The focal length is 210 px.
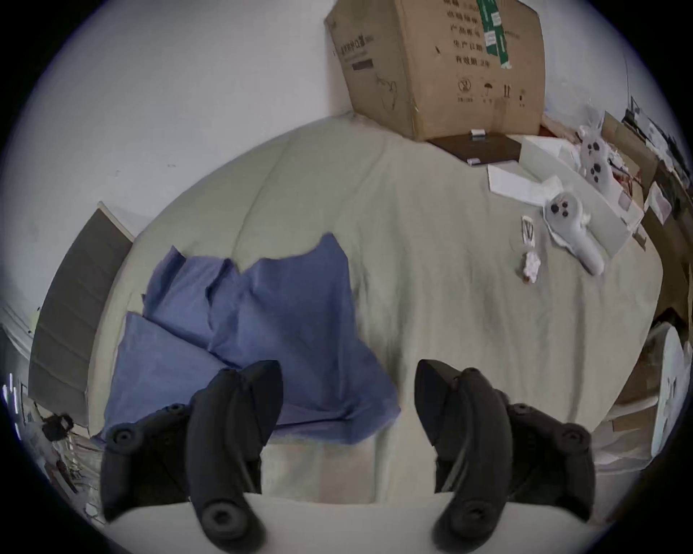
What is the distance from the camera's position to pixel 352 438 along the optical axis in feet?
0.44

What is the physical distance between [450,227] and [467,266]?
0.06m

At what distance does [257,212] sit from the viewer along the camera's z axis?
371 mm

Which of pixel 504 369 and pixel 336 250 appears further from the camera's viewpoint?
pixel 336 250

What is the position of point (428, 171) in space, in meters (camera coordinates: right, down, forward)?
(0.145, -0.187, 0.314)

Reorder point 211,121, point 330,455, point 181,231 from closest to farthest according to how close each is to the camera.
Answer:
1. point 330,455
2. point 181,231
3. point 211,121

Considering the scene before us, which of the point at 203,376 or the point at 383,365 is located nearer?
the point at 383,365

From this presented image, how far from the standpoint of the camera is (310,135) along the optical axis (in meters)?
0.61

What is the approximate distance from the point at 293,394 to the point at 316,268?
5.73 inches

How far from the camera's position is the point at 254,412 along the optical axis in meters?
0.07

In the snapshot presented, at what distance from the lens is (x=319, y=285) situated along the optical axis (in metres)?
0.23

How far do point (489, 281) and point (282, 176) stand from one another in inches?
18.42

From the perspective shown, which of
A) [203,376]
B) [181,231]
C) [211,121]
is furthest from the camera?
[211,121]

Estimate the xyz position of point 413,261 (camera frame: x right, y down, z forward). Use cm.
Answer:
(7.6, -1.8, 22.2)

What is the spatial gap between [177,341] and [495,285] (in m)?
0.43

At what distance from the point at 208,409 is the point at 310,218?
294 mm

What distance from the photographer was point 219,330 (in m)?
0.24

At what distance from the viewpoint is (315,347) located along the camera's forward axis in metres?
0.20

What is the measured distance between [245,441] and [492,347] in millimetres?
197

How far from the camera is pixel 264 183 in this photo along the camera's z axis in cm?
45.0

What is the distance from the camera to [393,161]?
0.36 metres

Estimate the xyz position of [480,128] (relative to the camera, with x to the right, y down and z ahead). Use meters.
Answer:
(0.358, -0.399, 0.373)

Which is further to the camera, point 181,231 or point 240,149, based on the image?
point 240,149
